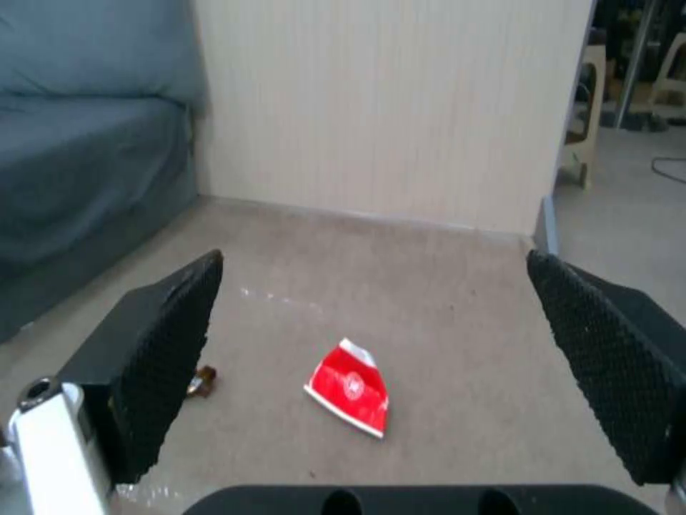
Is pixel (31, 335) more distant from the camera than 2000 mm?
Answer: No.
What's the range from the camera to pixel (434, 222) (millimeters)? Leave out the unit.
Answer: 1194
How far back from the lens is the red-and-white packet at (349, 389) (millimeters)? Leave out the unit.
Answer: 641
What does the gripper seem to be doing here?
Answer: Probably approaching litter on the floor to pick it up.
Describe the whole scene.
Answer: A gripper with two black textured fingers is open above a grey-beige floor, where a torn-looking red and white piece of wrapper and a small brown object lie. Behind them is a pale panel, with a dark blue-grey cushioned seat on the left. On the right, an opening shows more floor and what look like light plastic stools.
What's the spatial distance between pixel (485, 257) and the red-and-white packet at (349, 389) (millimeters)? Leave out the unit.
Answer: 602
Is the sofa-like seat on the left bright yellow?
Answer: No, it's a dark blue-grey.
